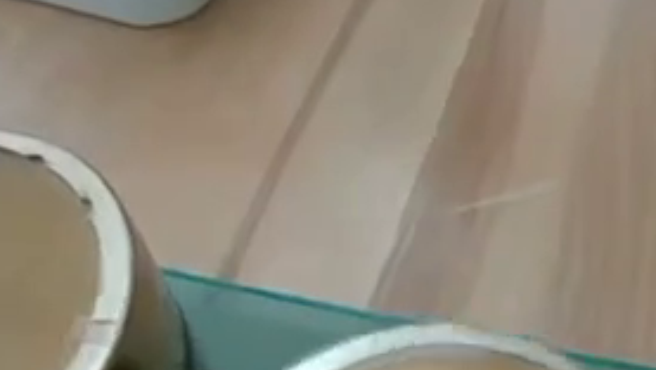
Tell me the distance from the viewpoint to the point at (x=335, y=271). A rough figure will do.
0.23 m.
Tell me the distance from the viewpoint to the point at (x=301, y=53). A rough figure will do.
0.29 m.
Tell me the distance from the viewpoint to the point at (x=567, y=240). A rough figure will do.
0.23 m.
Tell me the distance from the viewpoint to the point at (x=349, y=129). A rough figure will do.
0.27 m.
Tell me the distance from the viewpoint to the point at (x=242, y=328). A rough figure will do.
0.22 m.
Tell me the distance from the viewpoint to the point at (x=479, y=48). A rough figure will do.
0.28 m.
